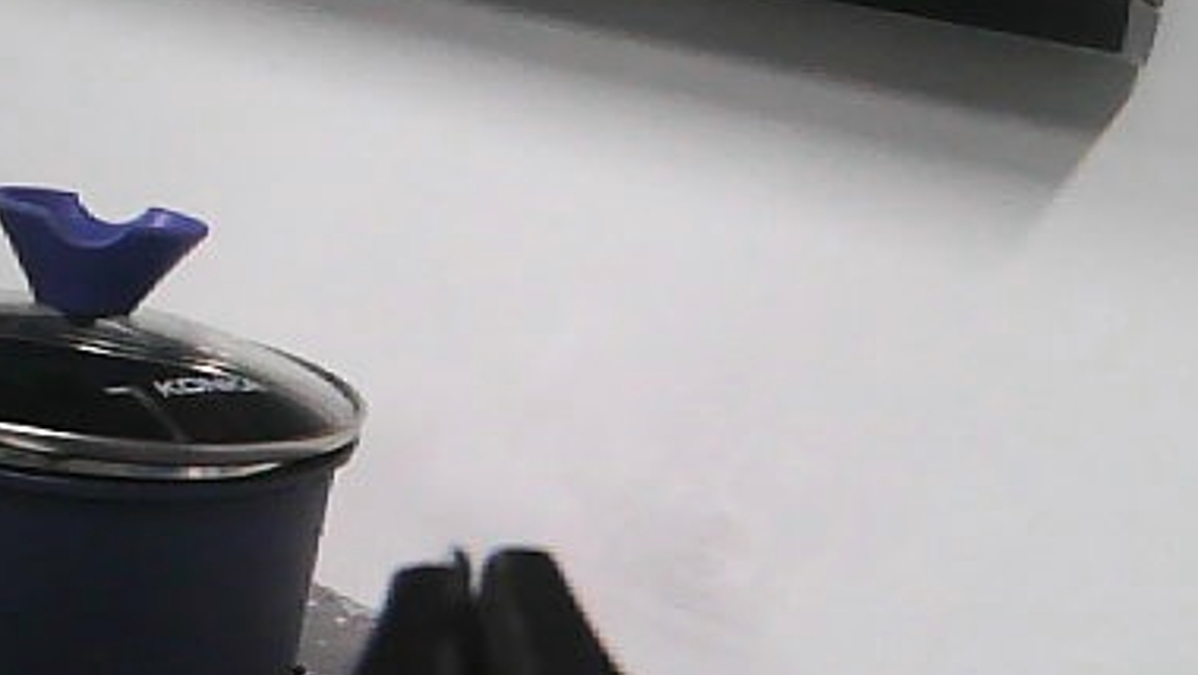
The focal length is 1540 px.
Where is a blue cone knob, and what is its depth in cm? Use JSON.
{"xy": [89, 266], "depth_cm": 42.2}
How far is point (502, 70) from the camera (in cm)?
66.8
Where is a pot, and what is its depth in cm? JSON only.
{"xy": [20, 518], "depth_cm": 36.9}
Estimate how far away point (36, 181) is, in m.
0.81
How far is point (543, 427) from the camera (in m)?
0.66
